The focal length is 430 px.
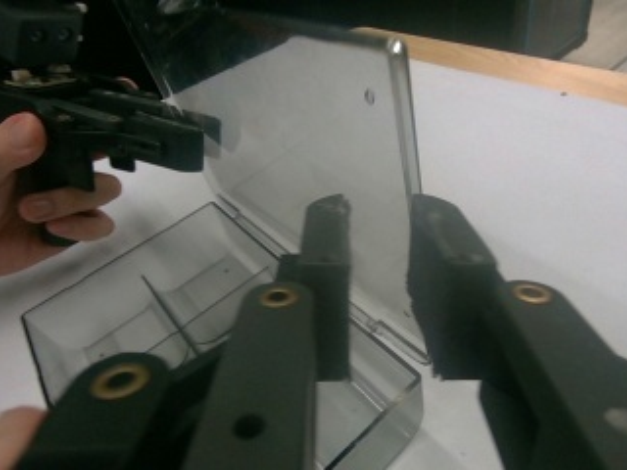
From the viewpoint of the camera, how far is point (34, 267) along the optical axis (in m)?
0.350

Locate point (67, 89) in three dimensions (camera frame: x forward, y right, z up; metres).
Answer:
(0.263, -0.145, 0.086)

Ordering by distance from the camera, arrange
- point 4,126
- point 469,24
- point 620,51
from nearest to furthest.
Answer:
1. point 4,126
2. point 469,24
3. point 620,51

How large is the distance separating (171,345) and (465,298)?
0.694 feet

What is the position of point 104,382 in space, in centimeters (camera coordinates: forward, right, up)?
(6.4, -3.0, -2.1)

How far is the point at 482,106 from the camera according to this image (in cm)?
36.8

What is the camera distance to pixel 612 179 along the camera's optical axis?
0.870ft

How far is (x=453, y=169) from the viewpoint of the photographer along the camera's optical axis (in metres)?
0.315

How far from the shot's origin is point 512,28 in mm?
1323

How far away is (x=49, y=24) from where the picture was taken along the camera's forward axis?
0.261 metres

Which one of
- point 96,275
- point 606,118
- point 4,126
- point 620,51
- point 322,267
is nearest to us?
point 322,267

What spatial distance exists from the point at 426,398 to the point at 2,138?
24.0 centimetres

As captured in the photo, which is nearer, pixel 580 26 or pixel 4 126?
pixel 4 126

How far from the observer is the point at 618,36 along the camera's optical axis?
170.4 centimetres

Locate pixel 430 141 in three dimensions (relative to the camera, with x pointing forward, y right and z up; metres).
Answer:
(0.349, 0.098, 0.078)

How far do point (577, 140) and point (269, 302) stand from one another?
317 millimetres

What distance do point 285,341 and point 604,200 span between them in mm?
270

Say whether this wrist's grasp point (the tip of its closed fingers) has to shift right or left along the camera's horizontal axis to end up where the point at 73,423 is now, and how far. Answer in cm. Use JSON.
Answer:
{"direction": "left", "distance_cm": 4.9}

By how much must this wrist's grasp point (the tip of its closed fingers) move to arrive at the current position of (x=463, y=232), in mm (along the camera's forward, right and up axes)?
(-23, 14, 7)

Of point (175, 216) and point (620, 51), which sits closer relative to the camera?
point (175, 216)

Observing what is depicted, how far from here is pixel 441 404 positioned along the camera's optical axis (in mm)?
195

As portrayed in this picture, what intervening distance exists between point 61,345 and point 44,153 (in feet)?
0.369

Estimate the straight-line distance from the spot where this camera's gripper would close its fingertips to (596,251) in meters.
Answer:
0.186

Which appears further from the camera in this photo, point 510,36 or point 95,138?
point 510,36

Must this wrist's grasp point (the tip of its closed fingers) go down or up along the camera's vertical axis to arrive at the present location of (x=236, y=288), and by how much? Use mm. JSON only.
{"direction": "down", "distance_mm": 28}

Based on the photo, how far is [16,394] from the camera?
0.261 metres

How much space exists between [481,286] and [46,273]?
353 millimetres
